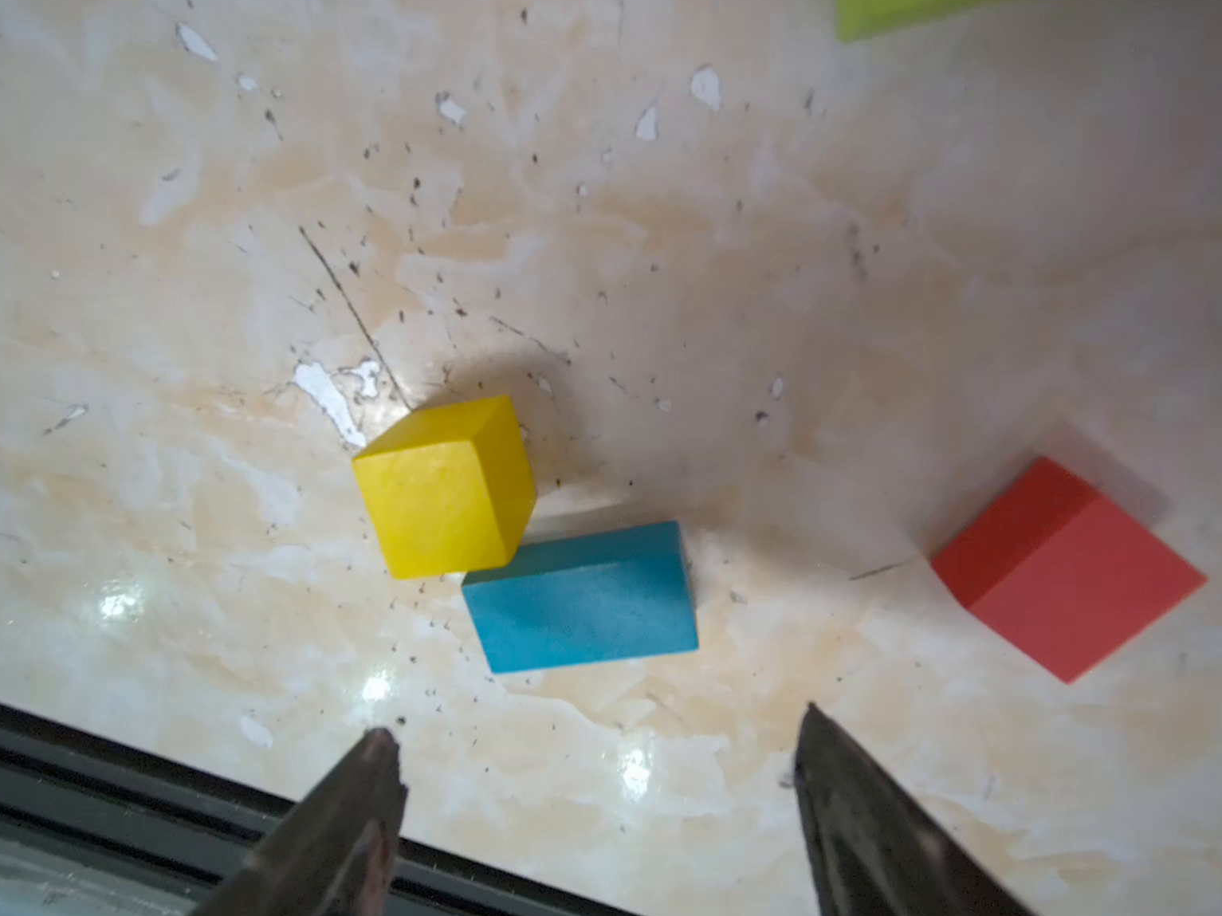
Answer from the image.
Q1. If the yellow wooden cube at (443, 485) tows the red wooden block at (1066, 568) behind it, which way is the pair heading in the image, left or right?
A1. left

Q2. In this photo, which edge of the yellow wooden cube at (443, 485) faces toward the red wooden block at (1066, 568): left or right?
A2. right

